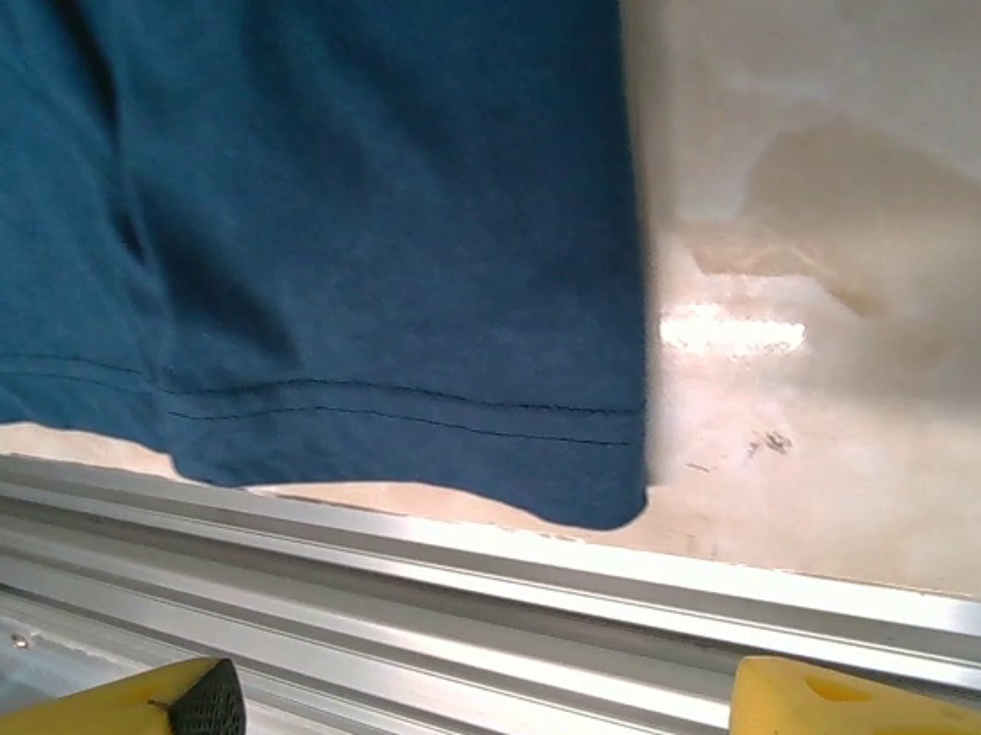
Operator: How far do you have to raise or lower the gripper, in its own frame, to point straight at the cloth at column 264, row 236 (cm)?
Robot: up: 4.4 centimetres
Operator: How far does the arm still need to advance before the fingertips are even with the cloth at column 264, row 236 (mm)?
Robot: 86 millimetres
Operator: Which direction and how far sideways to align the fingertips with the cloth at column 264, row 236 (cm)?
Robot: left: 4.7 centimetres
